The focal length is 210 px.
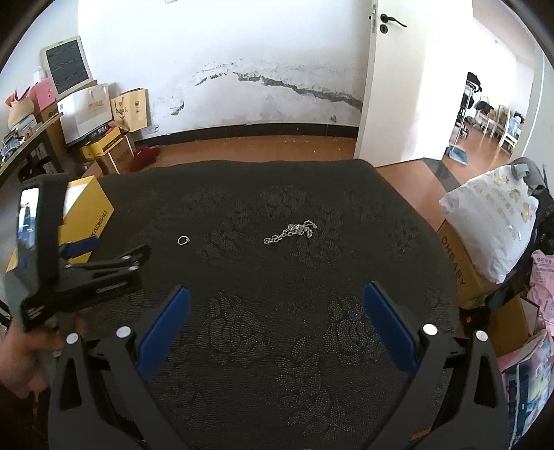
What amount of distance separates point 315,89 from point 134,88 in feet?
4.75

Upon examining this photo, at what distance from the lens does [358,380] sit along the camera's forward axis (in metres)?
0.20

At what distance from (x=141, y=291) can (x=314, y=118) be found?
5.194 ft

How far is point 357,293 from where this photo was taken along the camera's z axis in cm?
27.7

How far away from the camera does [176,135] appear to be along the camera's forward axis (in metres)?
1.53

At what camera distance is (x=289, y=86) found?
1274 mm

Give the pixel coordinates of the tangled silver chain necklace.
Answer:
(293, 231)

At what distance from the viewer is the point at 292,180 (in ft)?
1.47

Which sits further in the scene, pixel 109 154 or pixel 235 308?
pixel 109 154

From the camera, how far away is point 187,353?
222 millimetres

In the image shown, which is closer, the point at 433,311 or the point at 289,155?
the point at 433,311

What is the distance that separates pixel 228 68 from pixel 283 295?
153.8 centimetres

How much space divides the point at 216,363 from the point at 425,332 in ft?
0.79

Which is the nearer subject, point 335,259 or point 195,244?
point 335,259

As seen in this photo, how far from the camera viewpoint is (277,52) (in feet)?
3.54

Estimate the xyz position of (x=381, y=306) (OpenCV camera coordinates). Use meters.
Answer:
(0.050, 0.038, 0.089)

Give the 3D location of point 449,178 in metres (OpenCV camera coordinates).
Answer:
(1.376, -0.392, 1.257)

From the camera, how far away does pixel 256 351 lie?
9.02 inches
